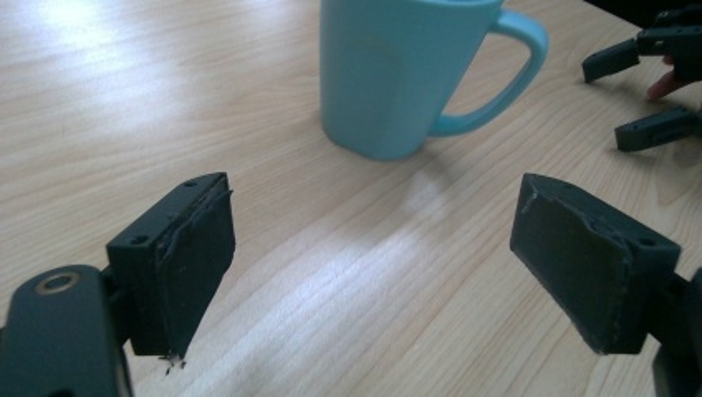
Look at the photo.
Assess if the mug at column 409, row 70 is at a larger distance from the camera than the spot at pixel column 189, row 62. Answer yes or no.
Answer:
No.
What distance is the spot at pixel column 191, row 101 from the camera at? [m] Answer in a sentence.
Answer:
It's about 0.230 m away.
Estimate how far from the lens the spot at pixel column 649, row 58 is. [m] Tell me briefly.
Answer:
Depth: 0.381 m.
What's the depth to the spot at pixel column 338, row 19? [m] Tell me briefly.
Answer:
0.162 m, roughly.
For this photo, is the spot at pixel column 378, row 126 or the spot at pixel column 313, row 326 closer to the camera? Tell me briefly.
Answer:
The spot at pixel column 313, row 326.
